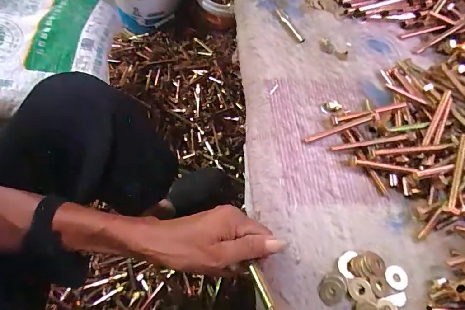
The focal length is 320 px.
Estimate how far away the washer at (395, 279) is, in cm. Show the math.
Endpoints: (396, 265), (396, 290)
Physical size ≈ 2.9 cm
Apparent size = 290 - 265 = 25 px
Depth = focal length · physical size / apparent size = 320 · 2.9 / 25 = 37.1 cm
